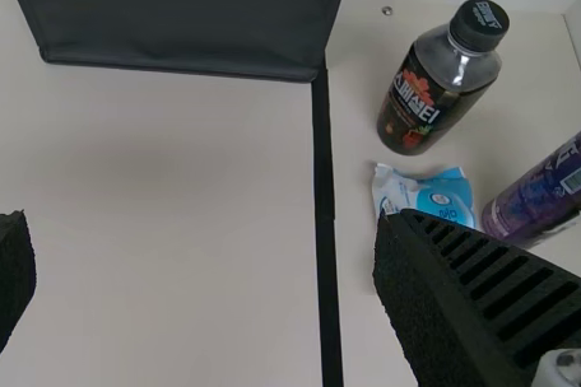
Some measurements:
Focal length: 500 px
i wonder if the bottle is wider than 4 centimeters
yes
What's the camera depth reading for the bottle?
About 41.5 centimeters.
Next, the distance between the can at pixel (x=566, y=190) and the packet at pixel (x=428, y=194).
That's roughly 10.1 centimeters.
